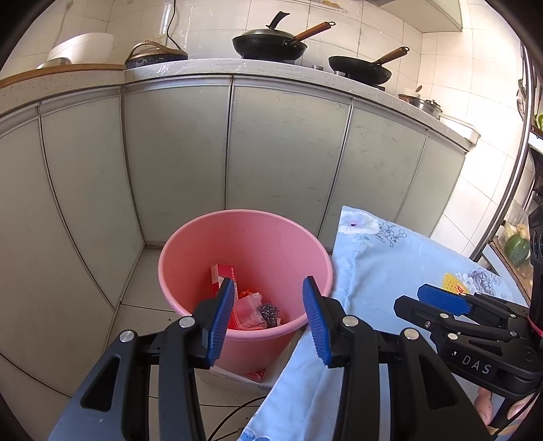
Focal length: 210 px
Q: camera to the surface at (328, 357) distance pls
A rough figure will do. Reply in plain English.
A: The distance from the camera to the surface at (328, 357) is 7 centimeters.
Q: camera to the surface at (394, 173) distance pls
A rough figure will do. Reply in plain English.
A: The distance from the camera to the surface at (394, 173) is 75 centimeters.
Q: camera to the surface at (241, 108) distance pls
A rough figure will do. Reply in plain English.
A: The distance from the camera to the surface at (241, 108) is 57 centimeters.
Q: camera to the surface at (305, 383) distance pls
A rough figure will do. Reply in plain English.
A: The distance from the camera to the surface at (305, 383) is 15 centimeters.
Q: camera to the surface at (381, 129) distance pls
A rough figure will do. Reply in plain English.
A: The distance from the camera to the surface at (381, 129) is 63 centimeters.
Q: camera to the surface at (269, 161) distance pls
A rough figure will do. Reply in plain English.
A: The distance from the camera to the surface at (269, 161) is 68 centimeters.
Q: Between the surface at (328, 357) and the surface at (394, 173), what's the distance? A rough figure will do. Reply in plain English.
A: The actual distance between the surface at (328, 357) and the surface at (394, 173) is close to 89 centimeters.
Q: What's the distance to the surface at (223, 73) from the camera position? A rough figure will do. Reply in plain English.
A: The distance from the camera to the surface at (223, 73) is 48 centimeters.
